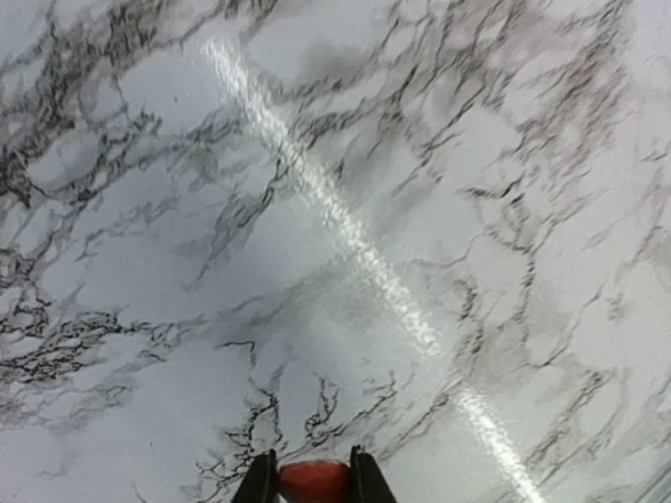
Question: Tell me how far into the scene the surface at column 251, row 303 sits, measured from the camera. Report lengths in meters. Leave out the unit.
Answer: 0.189

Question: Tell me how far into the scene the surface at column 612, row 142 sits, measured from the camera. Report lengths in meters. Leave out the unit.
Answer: 0.203

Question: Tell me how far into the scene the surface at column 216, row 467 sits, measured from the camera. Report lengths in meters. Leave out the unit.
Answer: 0.196

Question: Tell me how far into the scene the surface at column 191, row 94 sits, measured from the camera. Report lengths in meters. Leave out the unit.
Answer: 0.176

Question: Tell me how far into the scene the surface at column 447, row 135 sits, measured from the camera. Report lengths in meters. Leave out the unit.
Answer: 0.192

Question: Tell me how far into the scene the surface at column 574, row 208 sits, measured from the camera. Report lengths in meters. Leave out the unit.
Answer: 0.204

